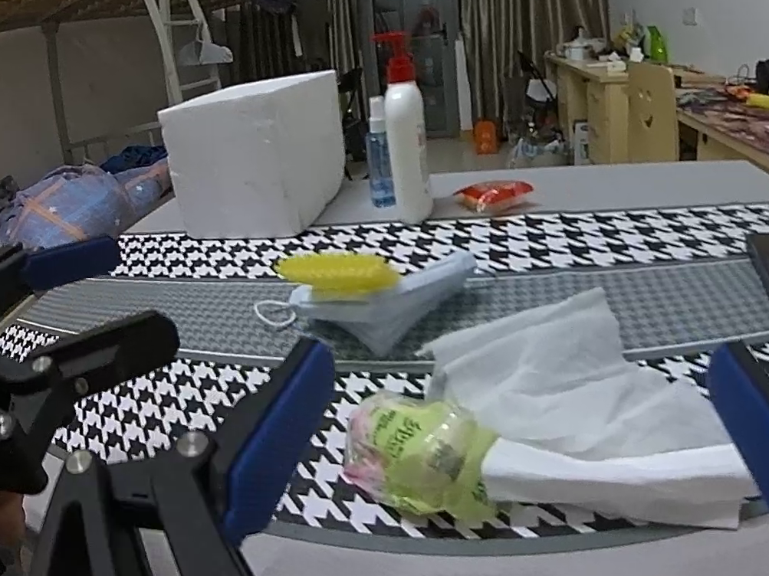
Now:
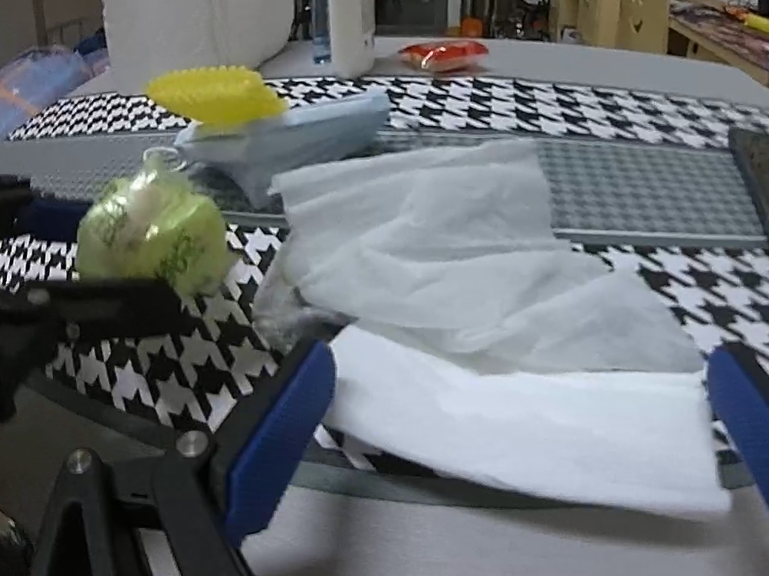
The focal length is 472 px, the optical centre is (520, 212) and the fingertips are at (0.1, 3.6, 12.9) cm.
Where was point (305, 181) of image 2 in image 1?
[449, 346]
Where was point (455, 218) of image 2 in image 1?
[561, 362]
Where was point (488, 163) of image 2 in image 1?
[573, 312]
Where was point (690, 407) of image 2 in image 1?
[733, 466]
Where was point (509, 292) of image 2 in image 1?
[604, 407]
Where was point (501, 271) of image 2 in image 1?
[596, 394]
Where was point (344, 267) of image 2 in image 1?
[492, 406]
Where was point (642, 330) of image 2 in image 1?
[698, 419]
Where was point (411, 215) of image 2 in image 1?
[531, 364]
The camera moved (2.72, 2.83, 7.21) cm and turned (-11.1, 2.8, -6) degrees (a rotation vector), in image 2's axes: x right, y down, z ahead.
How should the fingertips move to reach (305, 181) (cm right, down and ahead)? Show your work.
Match in image 1: (449, 346)
Lens distortion: too large to triangulate
Depth by eye ≈ 15.5 cm
Right of the camera ≈ -7.6 cm
Down from the camera ≈ -1.1 cm
Offset = (right, down, depth) − fingertips = (-7.6, -1.1, 15.5) − (0.1, 3.6, 12.9) = (-7.7, -4.7, 2.6) cm
Is that point where the fingertips would close? no
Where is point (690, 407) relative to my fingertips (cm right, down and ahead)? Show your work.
Match in image 1: (733, 466)
Lens distortion: too large to triangulate
Depth by eye ≈ 12.2 cm
Right of the camera ≈ 4.9 cm
Down from the camera ≈ 5.7 cm
Offset = (right, down, depth) − fingertips = (4.9, 5.7, 12.2) − (0.1, 3.6, 12.9) = (4.8, 2.1, -0.7) cm
Is that point where the fingertips would close? maybe
